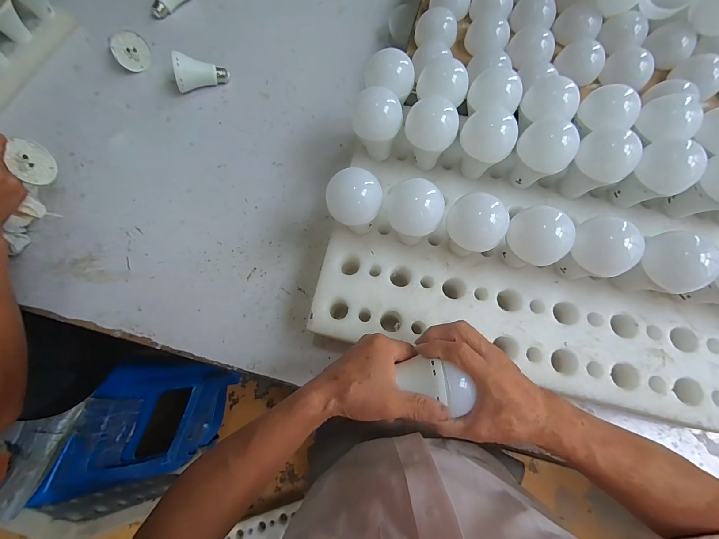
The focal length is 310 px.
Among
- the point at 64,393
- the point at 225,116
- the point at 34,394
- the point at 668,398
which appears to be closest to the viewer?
the point at 668,398

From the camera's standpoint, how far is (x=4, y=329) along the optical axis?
1.140 feet

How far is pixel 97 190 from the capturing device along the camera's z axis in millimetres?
547

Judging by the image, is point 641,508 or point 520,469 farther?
point 520,469

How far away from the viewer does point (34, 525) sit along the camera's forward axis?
0.565 meters

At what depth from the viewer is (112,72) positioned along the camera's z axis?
24.78 inches

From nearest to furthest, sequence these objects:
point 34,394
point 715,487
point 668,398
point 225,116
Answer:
point 715,487, point 668,398, point 34,394, point 225,116

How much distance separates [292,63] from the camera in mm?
636

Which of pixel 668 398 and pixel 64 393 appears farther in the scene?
pixel 64 393

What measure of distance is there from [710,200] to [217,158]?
70.8cm

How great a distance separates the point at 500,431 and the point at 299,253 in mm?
359

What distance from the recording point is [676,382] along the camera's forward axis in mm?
364

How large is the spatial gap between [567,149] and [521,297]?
183 mm

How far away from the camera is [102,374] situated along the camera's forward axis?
0.550 meters

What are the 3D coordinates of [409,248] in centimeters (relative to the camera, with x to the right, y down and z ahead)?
(6.8, -2.7, 42.0)

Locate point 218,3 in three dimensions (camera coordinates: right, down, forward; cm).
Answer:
(-31.3, -59.3, 69.4)

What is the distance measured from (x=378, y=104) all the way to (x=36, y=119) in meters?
0.698

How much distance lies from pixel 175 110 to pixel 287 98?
0.219 metres

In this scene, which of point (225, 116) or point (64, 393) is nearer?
point (64, 393)

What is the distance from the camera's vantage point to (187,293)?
0.480 metres

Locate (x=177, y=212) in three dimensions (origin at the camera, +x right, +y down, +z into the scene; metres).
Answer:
(-0.306, -0.096, 0.525)

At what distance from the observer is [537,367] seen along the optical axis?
1.220ft

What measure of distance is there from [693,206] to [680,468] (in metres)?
0.311
